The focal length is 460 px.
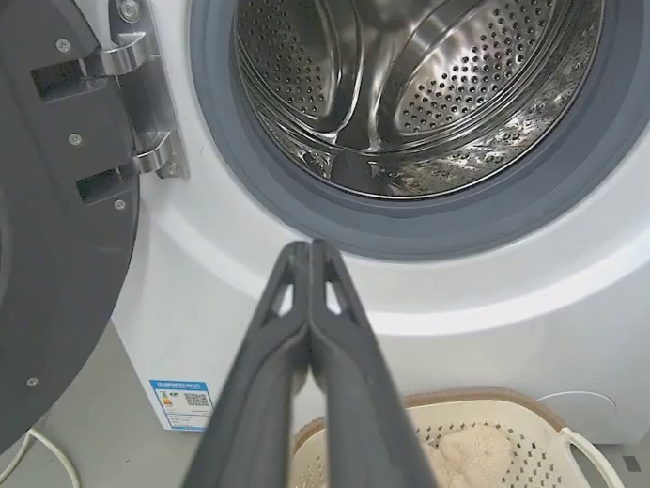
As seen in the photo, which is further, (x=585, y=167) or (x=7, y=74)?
(x=585, y=167)

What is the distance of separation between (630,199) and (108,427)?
0.690 meters

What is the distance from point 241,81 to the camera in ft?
1.157

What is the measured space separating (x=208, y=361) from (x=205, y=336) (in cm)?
4.3

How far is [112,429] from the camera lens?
0.646 m

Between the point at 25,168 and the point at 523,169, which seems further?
the point at 523,169

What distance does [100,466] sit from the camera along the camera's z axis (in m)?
0.606

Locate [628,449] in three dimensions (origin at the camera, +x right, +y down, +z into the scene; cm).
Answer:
(39.0, 26.6, 58.9)

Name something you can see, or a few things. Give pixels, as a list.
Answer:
- basket (574, 464)

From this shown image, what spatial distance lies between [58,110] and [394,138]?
37.4 centimetres

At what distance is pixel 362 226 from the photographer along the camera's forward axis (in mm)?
423

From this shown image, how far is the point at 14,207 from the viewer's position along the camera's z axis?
279 millimetres

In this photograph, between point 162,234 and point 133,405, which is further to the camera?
point 133,405

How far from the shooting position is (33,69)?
0.831 ft

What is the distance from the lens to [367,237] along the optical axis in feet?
1.355

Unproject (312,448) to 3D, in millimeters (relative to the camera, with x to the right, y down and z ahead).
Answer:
(-15, 205, 463)

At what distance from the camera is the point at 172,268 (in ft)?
1.384

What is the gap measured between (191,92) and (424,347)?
1.057ft
